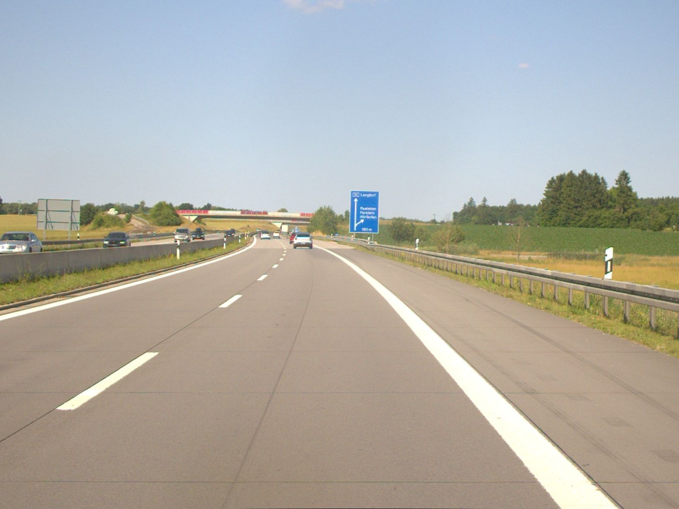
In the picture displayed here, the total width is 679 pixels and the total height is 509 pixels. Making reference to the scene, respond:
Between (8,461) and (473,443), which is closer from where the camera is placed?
(8,461)

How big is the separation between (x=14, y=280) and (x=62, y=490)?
27.8 metres

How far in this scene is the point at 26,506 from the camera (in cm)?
805

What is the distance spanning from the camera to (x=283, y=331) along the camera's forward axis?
72.5 feet

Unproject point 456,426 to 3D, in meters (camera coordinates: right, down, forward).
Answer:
(0.92, 1.35, 11.45)

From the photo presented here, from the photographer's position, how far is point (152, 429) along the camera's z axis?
36.8 feet

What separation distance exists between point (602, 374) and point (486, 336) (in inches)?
221

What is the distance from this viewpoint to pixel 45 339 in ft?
66.7

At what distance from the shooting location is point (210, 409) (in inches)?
490

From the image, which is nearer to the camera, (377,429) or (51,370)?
(377,429)

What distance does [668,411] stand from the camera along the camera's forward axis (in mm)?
12576

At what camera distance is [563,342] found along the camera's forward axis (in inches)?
803

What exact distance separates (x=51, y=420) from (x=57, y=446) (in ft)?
4.70

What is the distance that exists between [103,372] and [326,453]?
6370 mm

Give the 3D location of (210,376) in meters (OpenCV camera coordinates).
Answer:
(-1.37, 1.29, 15.50)

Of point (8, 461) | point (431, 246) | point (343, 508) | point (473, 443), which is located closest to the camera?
point (343, 508)

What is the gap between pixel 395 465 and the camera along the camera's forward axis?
377 inches

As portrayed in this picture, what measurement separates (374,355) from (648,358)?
3.35m

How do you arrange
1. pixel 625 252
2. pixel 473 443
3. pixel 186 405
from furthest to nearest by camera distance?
1. pixel 625 252
2. pixel 186 405
3. pixel 473 443

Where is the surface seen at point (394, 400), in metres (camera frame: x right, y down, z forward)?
(0.50, 1.33, 13.36)

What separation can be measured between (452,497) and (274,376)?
23.7ft

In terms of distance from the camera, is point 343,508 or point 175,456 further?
point 175,456

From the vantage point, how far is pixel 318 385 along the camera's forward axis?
14.5 m
